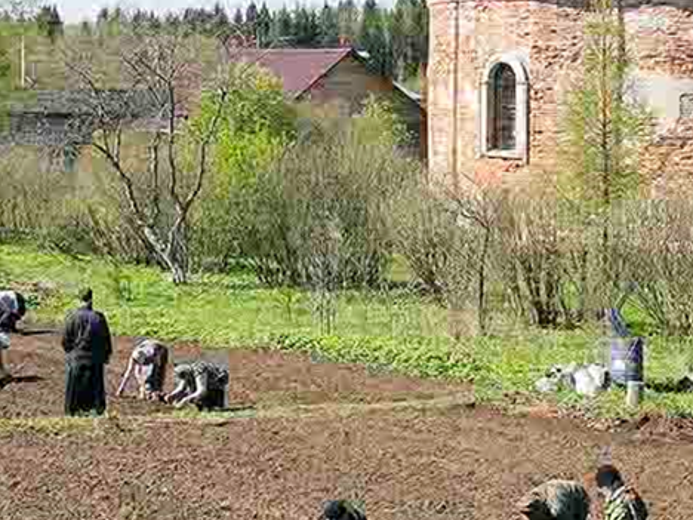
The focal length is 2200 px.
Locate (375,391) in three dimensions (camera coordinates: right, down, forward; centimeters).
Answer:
(32, 146, 2428)

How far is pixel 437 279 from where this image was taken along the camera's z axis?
102ft

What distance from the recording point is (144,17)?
66587 millimetres

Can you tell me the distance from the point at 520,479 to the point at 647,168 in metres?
16.6

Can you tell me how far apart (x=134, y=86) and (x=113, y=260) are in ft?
11.5

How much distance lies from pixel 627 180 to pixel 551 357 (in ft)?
24.7

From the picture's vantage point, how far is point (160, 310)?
3099cm

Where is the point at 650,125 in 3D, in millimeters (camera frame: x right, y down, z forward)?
(4796, -2124, 34511)

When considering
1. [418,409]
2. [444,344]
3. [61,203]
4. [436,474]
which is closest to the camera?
[436,474]

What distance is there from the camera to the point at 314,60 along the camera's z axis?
66.8m

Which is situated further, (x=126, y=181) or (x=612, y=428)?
(x=126, y=181)

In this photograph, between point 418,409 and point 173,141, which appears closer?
point 418,409

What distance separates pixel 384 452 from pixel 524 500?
4.80 metres

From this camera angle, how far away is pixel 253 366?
2599 centimetres

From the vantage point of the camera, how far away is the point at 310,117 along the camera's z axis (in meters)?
50.9

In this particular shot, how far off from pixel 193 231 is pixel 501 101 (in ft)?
18.4

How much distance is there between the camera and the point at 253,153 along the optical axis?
36.3 m

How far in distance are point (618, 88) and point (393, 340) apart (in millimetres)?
8210

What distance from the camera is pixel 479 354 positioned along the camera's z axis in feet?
86.6

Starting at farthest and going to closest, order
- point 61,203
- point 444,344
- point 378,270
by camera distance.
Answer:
point 61,203 > point 378,270 > point 444,344

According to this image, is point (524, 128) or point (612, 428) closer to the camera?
point (612, 428)

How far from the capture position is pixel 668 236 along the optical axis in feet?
93.1

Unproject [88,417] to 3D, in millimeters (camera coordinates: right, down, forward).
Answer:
(-2513, 1527, 21449)
